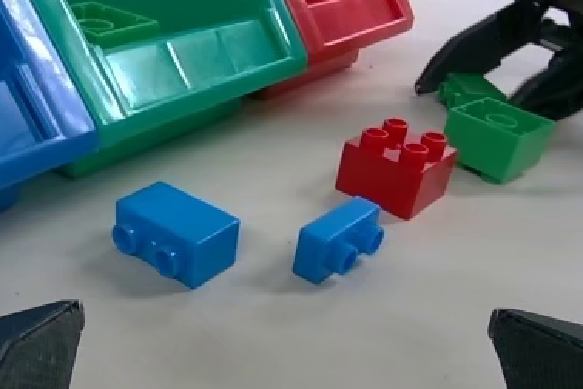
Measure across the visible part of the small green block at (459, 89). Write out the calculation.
True size ≈ 2.9 cm
Opposite edges: (439, 92), (494, 85)
Size in pixels = √((494 - 439)² + (92 - 85)²) = 55 px
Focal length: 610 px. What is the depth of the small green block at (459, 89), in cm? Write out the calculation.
Distance from the camera = focal length × true size / size in pixels = 610 × 2.9 / 55 = 32.2 cm
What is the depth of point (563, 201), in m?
0.253
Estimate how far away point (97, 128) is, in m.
0.185
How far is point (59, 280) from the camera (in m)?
0.180
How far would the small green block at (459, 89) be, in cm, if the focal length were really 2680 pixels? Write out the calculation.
Distance from the camera = focal length × true size / size in pixels = 2680 × 2.9 / 55 = 141.3 cm
